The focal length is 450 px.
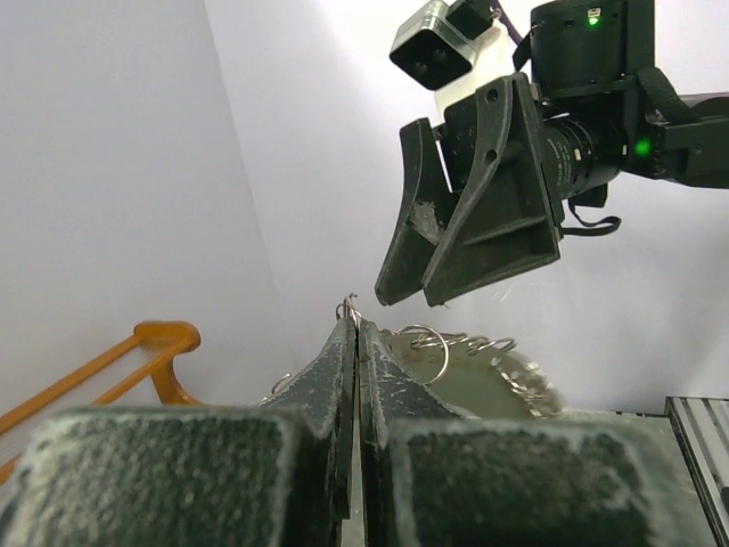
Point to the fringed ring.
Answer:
(490,348)

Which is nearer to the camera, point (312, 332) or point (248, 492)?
point (248, 492)

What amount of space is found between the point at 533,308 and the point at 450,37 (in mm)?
585

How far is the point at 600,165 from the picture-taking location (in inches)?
11.19

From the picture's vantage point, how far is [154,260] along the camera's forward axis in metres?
0.660

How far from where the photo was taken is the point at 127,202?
24.42 inches

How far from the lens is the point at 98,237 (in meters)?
0.579

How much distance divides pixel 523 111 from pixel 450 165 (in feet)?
0.208

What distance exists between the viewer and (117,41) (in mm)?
612

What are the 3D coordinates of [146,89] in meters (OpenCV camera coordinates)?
(-0.321, -0.277, 0.654)

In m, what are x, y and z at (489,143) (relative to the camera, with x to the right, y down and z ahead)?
(0.065, -0.069, 0.231)

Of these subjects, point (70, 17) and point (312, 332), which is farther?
point (312, 332)

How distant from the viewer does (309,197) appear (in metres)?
0.825

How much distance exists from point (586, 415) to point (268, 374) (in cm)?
60.1

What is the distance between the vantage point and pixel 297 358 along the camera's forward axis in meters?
0.990

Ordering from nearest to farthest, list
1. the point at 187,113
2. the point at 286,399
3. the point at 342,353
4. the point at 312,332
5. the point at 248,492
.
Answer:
the point at 248,492
the point at 286,399
the point at 342,353
the point at 187,113
the point at 312,332

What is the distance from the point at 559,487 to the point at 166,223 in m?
0.730

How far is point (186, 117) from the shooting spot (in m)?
0.720
